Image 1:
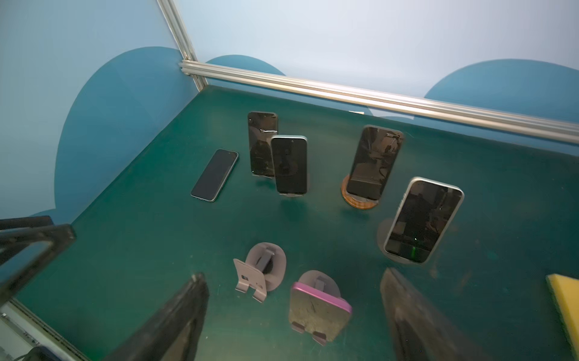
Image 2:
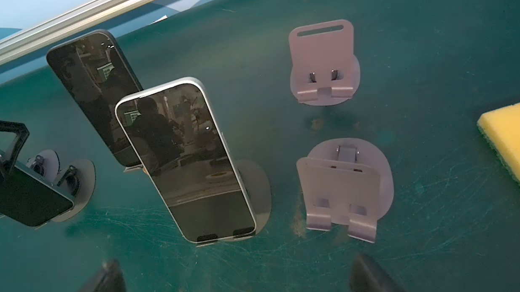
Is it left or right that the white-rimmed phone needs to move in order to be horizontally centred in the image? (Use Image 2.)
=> right
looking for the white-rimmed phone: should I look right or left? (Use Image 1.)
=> right
